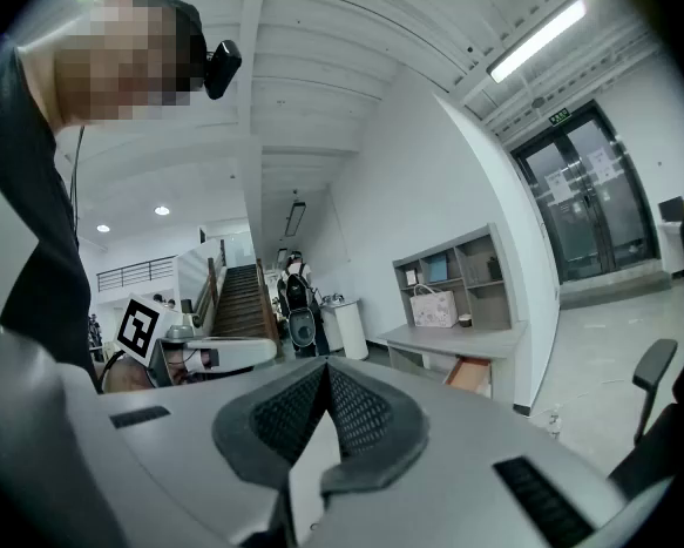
Question: Give the depth of the spot at 258,136 relative to the camera. [cm] Roughly is fine.
Answer: 135

Question: Kindly provide the distance between the counter at 452,340 and the spot at 407,313. [cm] Roughly is fine.
Answer: 62

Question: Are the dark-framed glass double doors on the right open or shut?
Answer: The glass double doors are shut.

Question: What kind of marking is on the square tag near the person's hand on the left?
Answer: It has a blocky black-and-white pattern, like a printed square code marker.

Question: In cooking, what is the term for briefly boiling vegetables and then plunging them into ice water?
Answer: Blanching

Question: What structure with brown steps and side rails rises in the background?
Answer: Stairs

Question: The spot at 388,310 is how far from the spot at 258,136 in cm? Roughly is fine.
Answer: 231

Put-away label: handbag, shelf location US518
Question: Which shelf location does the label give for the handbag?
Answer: The label gives shelf location US518.

Question: Work out how far the counter at 452,340 is from the camera's viewpoint. [cm] Roughly is fine.
Answer: 94

